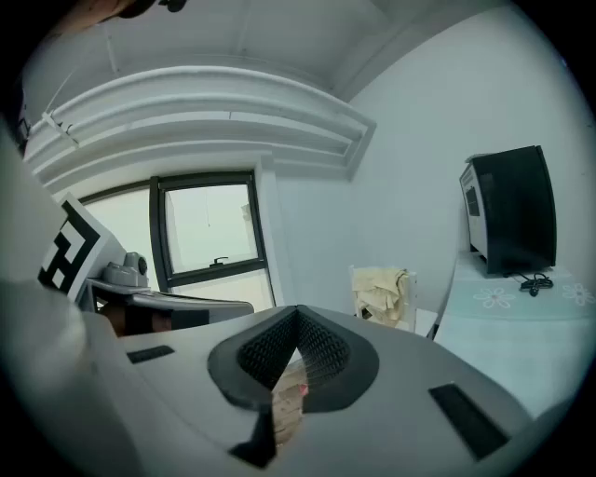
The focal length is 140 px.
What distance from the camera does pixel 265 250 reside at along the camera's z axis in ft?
4.024

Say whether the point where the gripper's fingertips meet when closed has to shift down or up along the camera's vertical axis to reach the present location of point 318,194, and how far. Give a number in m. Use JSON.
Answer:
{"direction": "up", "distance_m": 0.471}

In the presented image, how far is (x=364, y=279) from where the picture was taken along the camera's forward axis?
61.5 cm

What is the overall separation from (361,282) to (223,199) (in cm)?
127.5

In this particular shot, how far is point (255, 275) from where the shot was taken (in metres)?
1.272

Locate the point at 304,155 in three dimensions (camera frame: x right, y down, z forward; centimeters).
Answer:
(7.4, -83.9, 131.5)

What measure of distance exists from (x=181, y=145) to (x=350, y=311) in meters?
2.186

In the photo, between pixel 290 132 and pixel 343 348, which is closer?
pixel 343 348

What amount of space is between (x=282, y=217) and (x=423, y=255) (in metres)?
1.230

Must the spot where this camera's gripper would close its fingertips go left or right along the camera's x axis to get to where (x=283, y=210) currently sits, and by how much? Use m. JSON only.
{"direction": "left", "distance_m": 0.111}

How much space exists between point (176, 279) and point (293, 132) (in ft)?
5.528

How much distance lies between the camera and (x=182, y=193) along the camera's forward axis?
1021 millimetres

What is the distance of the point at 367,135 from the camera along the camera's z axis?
1.200 meters

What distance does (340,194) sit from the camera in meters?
1.450

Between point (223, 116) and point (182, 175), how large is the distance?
24.66 inches

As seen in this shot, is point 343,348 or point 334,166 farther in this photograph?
point 334,166

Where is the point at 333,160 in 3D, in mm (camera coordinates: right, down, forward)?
(418, -887, 1484)

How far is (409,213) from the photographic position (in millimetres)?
1015

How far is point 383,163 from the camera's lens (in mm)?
1135

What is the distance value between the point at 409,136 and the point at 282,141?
1147mm

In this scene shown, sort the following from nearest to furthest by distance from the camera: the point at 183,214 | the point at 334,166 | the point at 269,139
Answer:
1. the point at 183,214
2. the point at 269,139
3. the point at 334,166

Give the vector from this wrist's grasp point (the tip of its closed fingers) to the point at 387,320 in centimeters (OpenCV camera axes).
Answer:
(41.6, 32.7, 41.2)

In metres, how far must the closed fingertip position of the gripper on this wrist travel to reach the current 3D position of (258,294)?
1.308

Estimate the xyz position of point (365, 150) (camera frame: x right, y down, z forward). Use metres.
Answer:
(0.719, -0.923, 1.270)

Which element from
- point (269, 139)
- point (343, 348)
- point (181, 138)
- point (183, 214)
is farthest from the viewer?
point (269, 139)

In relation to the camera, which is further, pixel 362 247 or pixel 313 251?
pixel 362 247

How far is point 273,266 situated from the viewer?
1.097 meters
